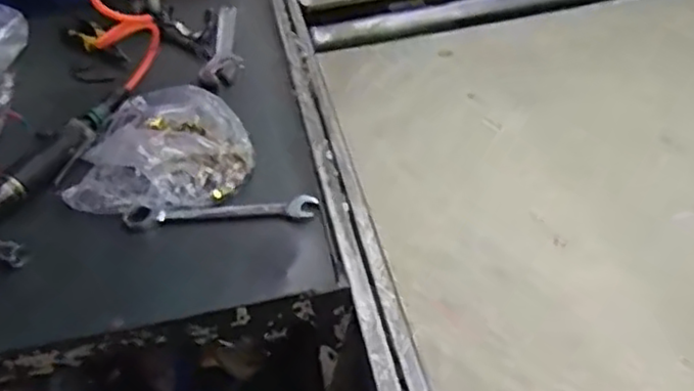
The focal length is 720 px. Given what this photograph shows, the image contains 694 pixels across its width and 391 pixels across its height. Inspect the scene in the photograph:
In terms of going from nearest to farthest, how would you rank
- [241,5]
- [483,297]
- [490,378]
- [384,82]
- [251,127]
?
[490,378] < [483,297] < [251,127] < [384,82] < [241,5]

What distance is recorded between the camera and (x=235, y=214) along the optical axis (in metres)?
0.758

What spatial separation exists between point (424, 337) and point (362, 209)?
0.184 m

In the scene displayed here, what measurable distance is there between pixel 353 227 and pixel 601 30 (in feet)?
1.671

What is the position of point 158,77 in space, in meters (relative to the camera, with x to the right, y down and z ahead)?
(-0.265, -0.167, 1.002)

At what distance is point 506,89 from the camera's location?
91.4 centimetres

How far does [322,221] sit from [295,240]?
36 millimetres

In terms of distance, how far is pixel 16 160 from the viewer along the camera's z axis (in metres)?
0.822

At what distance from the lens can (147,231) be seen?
29.34 inches

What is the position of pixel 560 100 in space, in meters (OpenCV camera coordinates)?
(0.260, -0.115, 0.880)

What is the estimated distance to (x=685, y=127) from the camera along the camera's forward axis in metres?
0.820

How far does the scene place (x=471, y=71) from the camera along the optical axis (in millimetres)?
964

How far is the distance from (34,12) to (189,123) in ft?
1.433

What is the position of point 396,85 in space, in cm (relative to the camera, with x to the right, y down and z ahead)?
(6.6, -14.7, 96.1)

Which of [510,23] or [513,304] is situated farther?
[510,23]

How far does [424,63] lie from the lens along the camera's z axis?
100.1cm

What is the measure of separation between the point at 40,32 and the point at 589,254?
2.835 ft

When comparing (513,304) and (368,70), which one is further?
(368,70)

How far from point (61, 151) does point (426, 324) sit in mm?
486

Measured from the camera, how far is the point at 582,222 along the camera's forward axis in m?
0.710

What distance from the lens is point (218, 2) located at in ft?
3.751

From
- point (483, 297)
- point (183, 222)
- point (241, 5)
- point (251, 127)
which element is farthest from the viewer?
point (241, 5)

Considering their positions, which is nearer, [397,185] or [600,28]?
[397,185]
